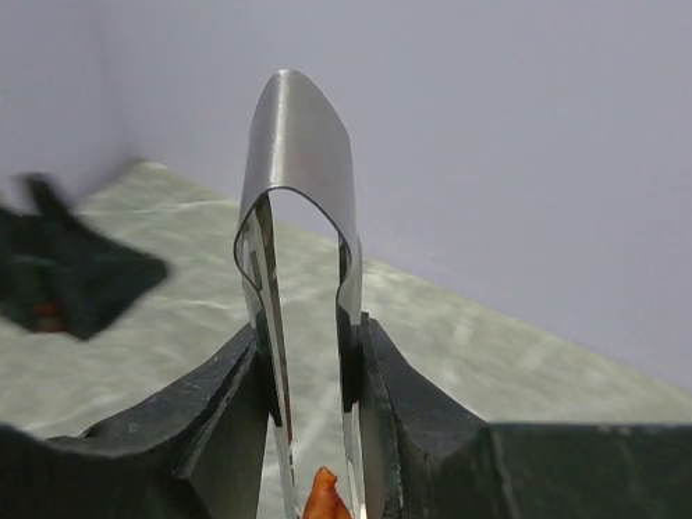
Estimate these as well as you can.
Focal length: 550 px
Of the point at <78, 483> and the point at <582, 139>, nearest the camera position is the point at <78, 483>.
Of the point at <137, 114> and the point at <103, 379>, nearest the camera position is the point at <103, 379>.
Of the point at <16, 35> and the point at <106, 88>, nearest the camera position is the point at <16, 35>.
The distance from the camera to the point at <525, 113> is forty-six centimetres.
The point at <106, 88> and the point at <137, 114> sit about six centimetres from each other.
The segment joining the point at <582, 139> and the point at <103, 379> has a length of fifty centimetres.
